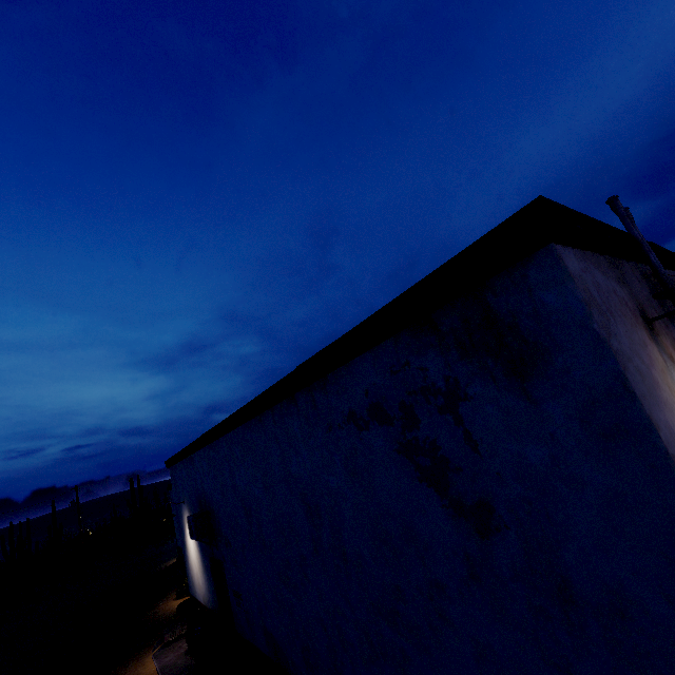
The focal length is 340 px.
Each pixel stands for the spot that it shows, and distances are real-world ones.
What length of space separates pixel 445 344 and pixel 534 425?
82 cm

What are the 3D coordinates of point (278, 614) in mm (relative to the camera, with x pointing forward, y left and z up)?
(5613, 974, -4605)

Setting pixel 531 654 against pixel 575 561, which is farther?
pixel 531 654

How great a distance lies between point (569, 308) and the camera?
1998 millimetres

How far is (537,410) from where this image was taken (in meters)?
2.18

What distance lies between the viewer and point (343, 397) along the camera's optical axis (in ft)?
12.4

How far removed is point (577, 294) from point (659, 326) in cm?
150

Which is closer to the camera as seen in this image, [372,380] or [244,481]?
[372,380]

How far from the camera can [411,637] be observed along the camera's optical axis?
3.24 meters

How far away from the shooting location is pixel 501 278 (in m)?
2.29

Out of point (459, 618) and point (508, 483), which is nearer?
point (508, 483)

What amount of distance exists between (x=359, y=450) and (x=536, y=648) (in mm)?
1960

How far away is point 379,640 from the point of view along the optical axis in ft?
11.9

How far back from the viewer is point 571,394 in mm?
2025

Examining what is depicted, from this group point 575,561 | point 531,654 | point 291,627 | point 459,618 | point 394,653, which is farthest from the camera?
point 291,627

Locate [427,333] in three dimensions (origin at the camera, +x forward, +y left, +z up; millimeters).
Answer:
(2809, -750, 31)

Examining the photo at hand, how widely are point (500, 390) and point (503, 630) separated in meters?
1.79

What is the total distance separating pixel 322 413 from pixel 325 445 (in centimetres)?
39

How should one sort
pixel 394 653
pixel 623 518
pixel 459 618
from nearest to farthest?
1. pixel 623 518
2. pixel 459 618
3. pixel 394 653

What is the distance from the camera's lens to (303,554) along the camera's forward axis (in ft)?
15.7

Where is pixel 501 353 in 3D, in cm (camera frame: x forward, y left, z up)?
(234, -114, -11)

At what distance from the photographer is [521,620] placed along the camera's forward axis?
2.38 metres

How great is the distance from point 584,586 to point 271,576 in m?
5.18
